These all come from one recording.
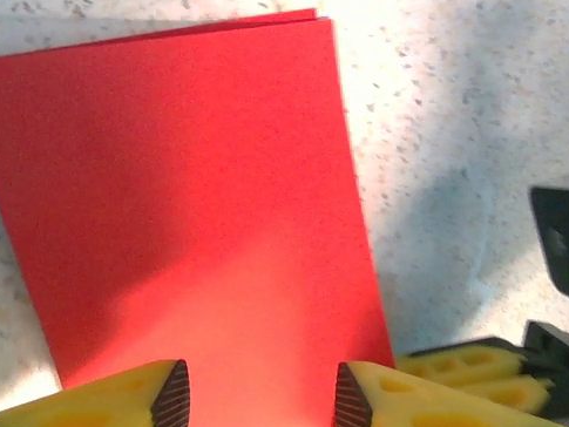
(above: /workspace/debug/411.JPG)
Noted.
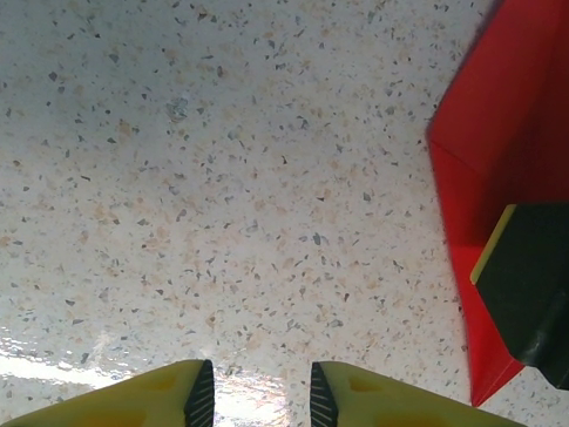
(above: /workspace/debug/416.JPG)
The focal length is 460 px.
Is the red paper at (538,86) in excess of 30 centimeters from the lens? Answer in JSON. {"estimate": false}
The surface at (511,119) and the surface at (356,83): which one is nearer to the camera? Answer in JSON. {"estimate": "surface at (356,83)"}
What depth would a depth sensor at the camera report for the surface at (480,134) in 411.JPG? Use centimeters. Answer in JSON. {"estimate_cm": 20.8}
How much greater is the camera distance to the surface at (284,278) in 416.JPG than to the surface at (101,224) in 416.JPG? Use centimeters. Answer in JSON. {"estimate_cm": 2.8}
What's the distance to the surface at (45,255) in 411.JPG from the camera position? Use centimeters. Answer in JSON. {"estimate_cm": 8.9}
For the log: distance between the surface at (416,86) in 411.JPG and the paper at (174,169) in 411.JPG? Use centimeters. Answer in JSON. {"estimate_cm": 10.4}
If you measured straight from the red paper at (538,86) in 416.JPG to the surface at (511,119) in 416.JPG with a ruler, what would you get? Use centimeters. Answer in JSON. {"estimate_cm": 1.9}
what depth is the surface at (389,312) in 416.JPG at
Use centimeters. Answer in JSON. {"estimate_cm": 20.2}
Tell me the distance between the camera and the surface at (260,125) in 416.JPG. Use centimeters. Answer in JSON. {"estimate_cm": 16.6}
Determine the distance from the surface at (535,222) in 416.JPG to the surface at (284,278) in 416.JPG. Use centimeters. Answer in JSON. {"estimate_cm": 9.2}
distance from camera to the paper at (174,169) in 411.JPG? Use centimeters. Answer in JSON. {"estimate_cm": 10.4}
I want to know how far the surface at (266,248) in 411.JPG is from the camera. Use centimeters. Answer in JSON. {"estimate_cm": 12.8}
